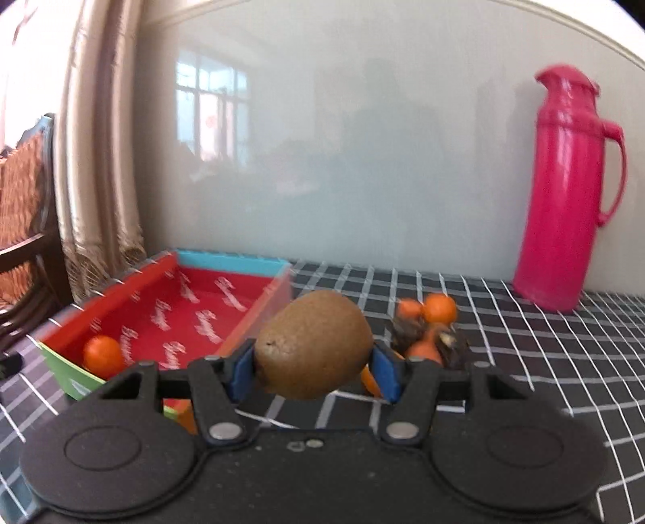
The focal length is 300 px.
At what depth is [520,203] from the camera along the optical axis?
1.402ft

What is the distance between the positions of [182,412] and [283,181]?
45.9cm

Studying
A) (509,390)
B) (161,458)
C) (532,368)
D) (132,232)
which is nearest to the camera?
(161,458)

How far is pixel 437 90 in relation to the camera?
0.402m

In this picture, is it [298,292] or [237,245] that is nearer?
[298,292]

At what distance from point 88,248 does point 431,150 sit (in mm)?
703

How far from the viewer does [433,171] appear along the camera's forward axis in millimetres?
456

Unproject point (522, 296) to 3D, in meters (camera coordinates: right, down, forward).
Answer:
(0.334, 0.038, 0.399)

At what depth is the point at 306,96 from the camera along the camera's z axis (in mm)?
462

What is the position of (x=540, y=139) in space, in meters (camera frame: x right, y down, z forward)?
(0.345, -0.206, 0.328)

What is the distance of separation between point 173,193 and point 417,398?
0.666 metres

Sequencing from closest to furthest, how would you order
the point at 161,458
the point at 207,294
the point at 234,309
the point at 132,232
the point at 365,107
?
the point at 161,458 → the point at 234,309 → the point at 207,294 → the point at 365,107 → the point at 132,232

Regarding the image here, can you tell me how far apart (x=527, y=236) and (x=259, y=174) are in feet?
1.602

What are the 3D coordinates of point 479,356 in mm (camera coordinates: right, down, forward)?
(175, 89, 278)

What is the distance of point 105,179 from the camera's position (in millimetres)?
521

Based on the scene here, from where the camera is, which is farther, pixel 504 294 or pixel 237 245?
pixel 237 245

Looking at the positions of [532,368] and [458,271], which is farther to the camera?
[458,271]

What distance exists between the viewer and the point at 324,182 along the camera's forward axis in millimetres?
512

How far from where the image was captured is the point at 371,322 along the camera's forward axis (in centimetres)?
34.7

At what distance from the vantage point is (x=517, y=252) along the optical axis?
0.456 metres

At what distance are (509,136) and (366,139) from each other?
25.6 cm

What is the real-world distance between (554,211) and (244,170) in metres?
0.543

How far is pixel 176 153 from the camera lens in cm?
56.3
